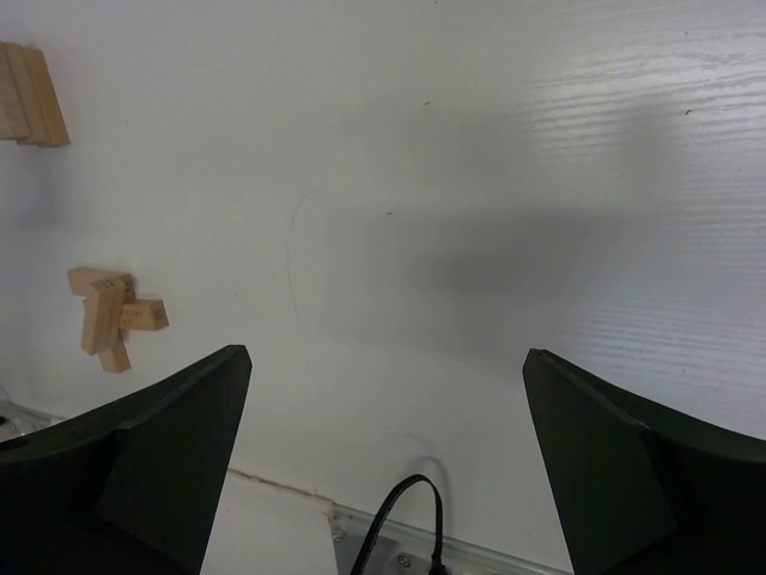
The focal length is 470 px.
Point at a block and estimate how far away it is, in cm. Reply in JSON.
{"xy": [141, 314], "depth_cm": 40.8}
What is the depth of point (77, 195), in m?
0.42
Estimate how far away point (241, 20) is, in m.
0.29
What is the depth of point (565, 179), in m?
0.24
